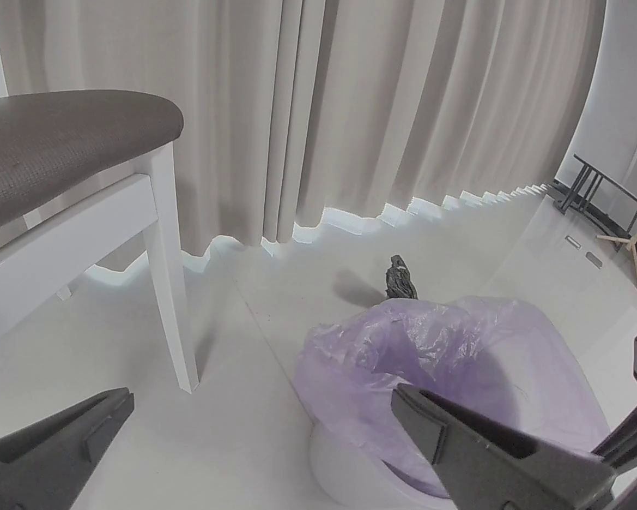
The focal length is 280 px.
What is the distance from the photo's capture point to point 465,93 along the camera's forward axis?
91.5cm

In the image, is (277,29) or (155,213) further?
(277,29)

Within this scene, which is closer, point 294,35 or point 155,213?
point 155,213

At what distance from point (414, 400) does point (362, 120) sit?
2.648 feet

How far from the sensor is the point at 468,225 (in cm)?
121.0

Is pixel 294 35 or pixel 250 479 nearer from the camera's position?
pixel 250 479

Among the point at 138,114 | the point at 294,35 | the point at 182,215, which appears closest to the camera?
the point at 138,114

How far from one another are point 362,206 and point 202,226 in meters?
0.54

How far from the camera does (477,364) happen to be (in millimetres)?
326

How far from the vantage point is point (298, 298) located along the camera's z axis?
2.152 ft

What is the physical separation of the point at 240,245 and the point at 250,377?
39.0 centimetres

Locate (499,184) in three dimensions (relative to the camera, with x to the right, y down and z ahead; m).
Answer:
(1.044, -0.386, 1.486)

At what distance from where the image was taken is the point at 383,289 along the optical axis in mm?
753

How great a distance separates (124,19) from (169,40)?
0.09 m

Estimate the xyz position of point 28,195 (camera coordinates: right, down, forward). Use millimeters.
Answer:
(-124, -27, 79)

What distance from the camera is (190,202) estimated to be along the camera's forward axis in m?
0.56

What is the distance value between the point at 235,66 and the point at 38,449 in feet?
2.00

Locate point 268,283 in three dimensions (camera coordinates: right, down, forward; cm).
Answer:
(-11.9, 7.0, 67.1)

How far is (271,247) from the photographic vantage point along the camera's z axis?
0.79 meters

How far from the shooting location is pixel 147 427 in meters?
0.35

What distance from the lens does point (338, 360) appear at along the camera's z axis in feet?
0.91

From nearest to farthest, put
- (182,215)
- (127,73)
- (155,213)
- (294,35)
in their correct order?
1. (155,213)
2. (127,73)
3. (294,35)
4. (182,215)

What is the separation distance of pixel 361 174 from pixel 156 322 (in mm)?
717
